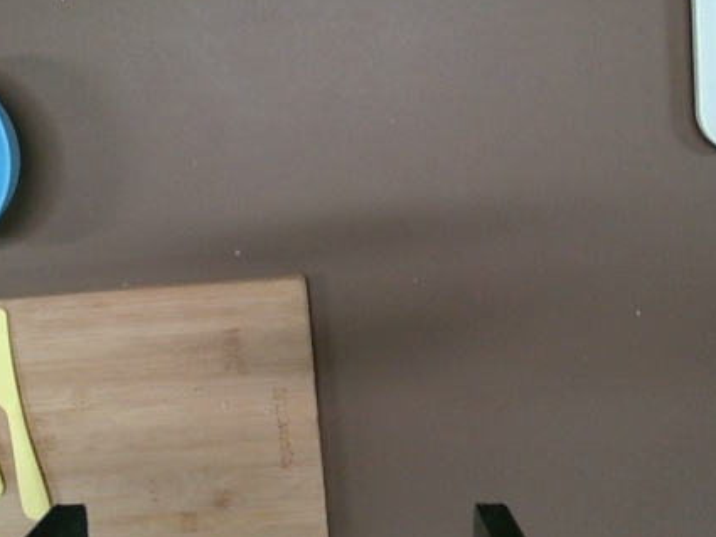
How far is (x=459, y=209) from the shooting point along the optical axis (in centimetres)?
48.8

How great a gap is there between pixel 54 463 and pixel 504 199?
402 mm

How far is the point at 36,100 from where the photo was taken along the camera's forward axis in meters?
0.45

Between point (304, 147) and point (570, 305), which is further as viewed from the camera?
point (570, 305)

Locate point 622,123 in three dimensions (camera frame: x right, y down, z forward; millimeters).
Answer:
(191, -105, 482)

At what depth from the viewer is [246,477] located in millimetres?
509

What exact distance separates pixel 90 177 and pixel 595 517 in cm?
48.6

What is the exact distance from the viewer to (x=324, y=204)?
0.48m

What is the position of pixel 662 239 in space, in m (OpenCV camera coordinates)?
(0.229, -0.021, 0.502)

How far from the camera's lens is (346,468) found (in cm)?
52.7

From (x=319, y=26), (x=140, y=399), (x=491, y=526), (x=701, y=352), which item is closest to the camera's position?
(x=491, y=526)

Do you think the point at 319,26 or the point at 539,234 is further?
the point at 539,234

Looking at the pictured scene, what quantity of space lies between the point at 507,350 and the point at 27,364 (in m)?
0.37

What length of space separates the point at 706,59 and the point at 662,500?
35.0cm

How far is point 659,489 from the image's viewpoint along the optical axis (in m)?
0.55

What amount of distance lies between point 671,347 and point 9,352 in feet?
1.67

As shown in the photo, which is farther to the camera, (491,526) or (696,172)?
(696,172)

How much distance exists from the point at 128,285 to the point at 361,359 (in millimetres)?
186

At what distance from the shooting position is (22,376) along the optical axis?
480mm

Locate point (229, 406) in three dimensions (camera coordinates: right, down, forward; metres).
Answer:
(-0.098, 0.106, 0.495)

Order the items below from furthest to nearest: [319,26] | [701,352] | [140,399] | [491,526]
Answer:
[701,352] > [140,399] > [319,26] > [491,526]

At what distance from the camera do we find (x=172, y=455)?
1.645 ft

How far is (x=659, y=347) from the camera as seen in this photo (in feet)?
1.71
